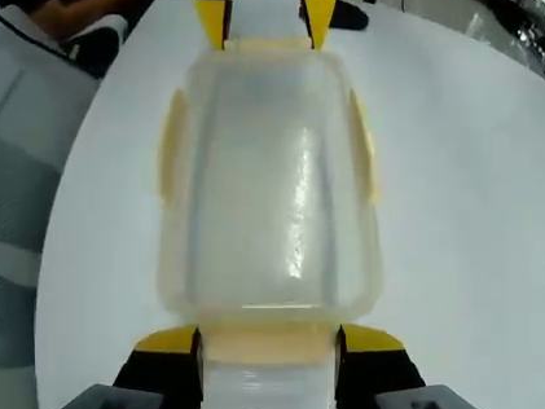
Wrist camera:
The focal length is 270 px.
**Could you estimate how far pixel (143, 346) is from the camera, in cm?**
About 8.2 cm

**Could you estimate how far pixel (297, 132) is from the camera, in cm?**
About 19.8 cm

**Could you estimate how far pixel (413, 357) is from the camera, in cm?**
About 17.4 cm

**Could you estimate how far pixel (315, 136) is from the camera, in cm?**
About 19.9 cm

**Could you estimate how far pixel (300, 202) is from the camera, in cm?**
About 19.0 cm

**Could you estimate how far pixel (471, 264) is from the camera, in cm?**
About 20.5 cm

